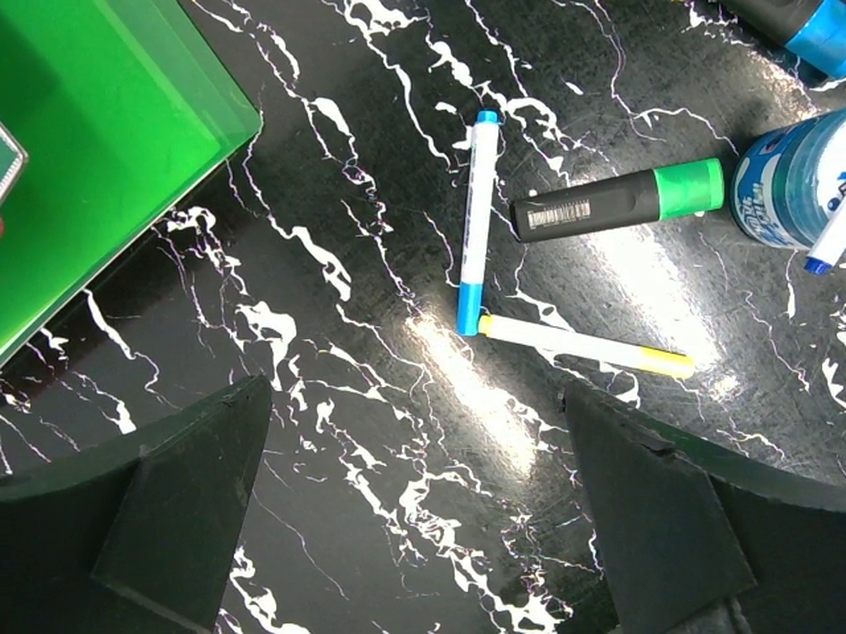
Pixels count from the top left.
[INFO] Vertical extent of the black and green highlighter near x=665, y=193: 0.7in
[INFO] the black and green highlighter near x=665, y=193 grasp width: 1.0in
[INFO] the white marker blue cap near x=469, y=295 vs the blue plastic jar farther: The white marker blue cap
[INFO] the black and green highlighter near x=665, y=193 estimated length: 4.3in
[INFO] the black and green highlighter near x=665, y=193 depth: 10.4in
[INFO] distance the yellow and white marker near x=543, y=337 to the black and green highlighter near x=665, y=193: 3.9in
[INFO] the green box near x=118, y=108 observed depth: 11.6in
